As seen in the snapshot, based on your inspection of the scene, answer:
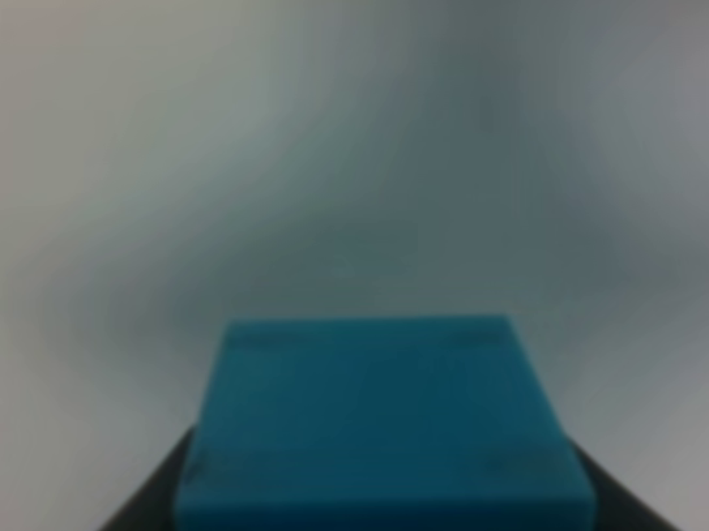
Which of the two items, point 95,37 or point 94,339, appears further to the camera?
point 94,339

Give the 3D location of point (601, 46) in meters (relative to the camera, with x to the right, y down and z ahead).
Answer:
(0.056, -0.050, 0.182)

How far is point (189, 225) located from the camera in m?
0.186

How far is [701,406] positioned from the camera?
0.776ft

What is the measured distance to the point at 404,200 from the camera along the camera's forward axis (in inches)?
7.54

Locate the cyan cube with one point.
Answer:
(387,431)

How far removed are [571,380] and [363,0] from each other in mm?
121

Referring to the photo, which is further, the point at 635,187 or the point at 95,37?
the point at 635,187

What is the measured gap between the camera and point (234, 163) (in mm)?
181

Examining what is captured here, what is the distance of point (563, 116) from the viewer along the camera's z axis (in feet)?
0.617

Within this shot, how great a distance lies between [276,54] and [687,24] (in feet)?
0.308

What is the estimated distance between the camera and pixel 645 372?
22.7 cm

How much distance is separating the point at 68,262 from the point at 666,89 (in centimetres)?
14.7

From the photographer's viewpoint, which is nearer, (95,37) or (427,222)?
(95,37)

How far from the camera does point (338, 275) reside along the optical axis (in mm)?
198

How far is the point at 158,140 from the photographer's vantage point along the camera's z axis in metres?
0.176

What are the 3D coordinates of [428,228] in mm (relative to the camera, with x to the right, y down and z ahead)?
(19, -9, 196)

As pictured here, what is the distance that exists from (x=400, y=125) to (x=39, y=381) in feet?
0.365
